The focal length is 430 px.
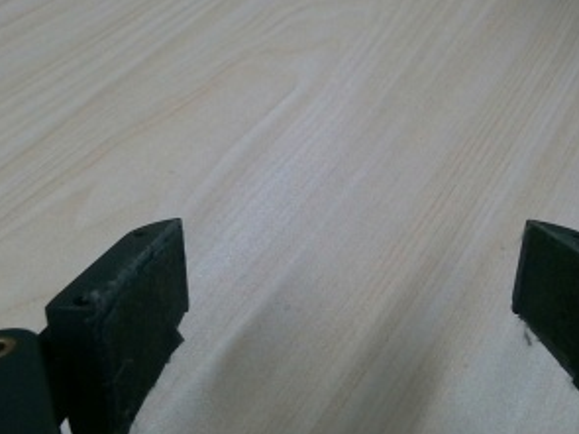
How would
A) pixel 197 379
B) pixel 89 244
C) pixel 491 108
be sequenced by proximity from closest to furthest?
pixel 197 379 → pixel 89 244 → pixel 491 108

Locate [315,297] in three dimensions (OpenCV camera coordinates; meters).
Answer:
(0.008, 0.025, 0.132)

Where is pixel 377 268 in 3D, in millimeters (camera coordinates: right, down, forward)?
(29, 16, 136)

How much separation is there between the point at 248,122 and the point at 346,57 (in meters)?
0.055

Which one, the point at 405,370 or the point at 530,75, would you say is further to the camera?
the point at 530,75

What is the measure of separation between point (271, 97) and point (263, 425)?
11.8 cm

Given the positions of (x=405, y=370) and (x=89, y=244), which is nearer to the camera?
(x=405, y=370)

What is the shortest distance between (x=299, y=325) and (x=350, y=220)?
0.039 m

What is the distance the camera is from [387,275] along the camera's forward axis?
13.5cm

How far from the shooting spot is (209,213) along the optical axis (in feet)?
0.480

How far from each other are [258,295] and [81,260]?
0.058 meters

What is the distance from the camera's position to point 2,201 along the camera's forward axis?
149 millimetres

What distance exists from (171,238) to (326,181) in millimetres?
76

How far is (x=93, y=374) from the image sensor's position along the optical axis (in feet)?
0.215

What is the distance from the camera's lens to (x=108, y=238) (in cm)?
14.2

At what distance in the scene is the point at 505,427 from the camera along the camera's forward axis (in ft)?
0.372

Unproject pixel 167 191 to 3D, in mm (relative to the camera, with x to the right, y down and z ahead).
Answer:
(-42, -9, 150)

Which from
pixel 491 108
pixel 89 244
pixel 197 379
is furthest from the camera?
pixel 491 108

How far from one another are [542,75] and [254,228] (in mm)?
142

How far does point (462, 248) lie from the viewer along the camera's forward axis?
0.139 meters

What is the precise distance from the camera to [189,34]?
0.621 ft

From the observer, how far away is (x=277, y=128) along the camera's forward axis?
0.163m

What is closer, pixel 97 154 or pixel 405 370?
pixel 405 370
